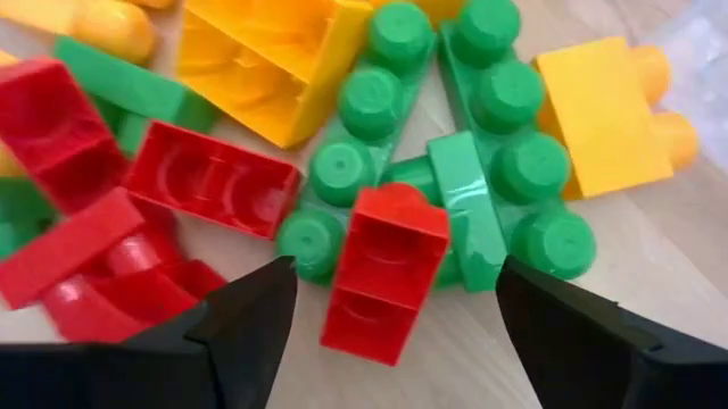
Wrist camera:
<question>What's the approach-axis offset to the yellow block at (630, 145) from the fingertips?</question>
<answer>about 5.0 centimetres</answer>
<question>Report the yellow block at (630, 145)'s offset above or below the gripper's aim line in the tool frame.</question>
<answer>2.7 centimetres up</answer>
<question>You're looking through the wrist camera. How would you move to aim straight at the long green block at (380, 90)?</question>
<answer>0.4 centimetres left / 4.7 centimetres up</answer>
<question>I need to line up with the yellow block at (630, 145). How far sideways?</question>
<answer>9.6 centimetres right</answer>
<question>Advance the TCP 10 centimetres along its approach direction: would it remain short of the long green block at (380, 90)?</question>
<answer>no</answer>
